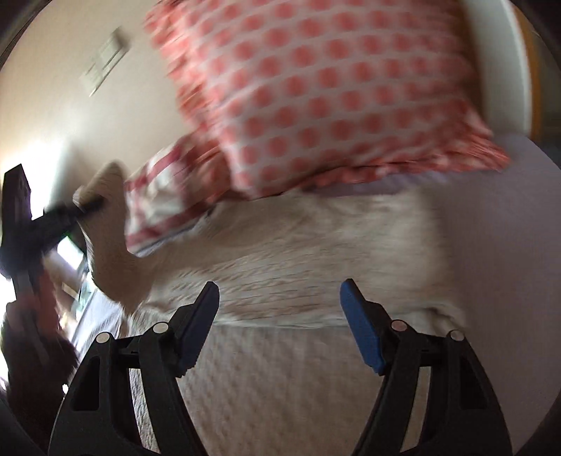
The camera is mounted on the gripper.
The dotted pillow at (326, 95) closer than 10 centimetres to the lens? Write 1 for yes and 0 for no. 0
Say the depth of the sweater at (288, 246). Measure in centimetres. 26 centimetres from the camera.
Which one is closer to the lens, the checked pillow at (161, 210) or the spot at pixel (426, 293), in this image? Should be the spot at pixel (426, 293).
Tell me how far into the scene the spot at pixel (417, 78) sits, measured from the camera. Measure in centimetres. Somewhere near 18 centimetres.
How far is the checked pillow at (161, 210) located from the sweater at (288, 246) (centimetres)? They're about 26 centimetres apart.
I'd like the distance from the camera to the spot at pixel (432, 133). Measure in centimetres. Its depth is about 22 centimetres.
